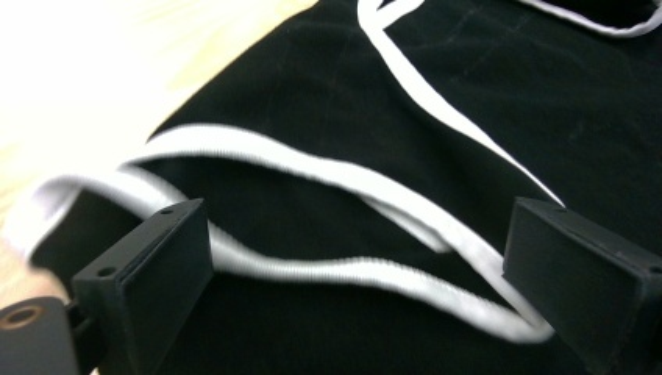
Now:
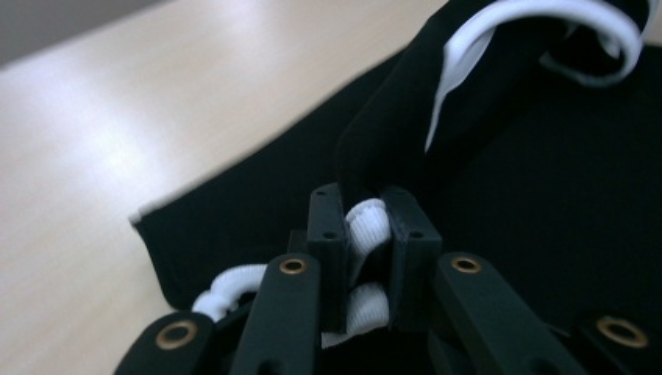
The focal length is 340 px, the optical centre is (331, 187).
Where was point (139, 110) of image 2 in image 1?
out of view
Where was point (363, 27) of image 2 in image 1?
out of view
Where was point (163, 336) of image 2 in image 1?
on the gripper
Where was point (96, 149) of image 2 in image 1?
out of view
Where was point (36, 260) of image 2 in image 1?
out of view
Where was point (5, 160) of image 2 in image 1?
out of view
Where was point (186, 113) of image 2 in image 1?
out of view
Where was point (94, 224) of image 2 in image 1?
out of view
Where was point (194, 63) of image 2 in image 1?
out of view
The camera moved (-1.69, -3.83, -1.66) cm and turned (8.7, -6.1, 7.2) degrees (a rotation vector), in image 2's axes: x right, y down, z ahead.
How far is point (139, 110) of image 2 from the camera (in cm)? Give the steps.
Same point in image 1: out of view, so can't triangulate
Depth by eye: about 26.7 cm
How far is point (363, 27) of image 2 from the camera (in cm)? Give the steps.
Same point in image 1: out of view, so can't triangulate
Depth by eye: about 31.9 cm
